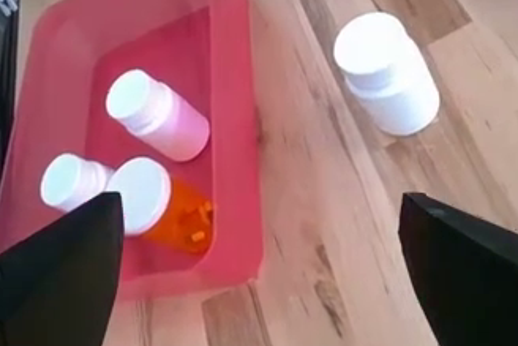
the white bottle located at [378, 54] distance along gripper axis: 0.147 m
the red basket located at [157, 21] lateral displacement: 0.068 m left
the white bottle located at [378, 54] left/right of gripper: Right
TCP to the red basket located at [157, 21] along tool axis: 0.363 m
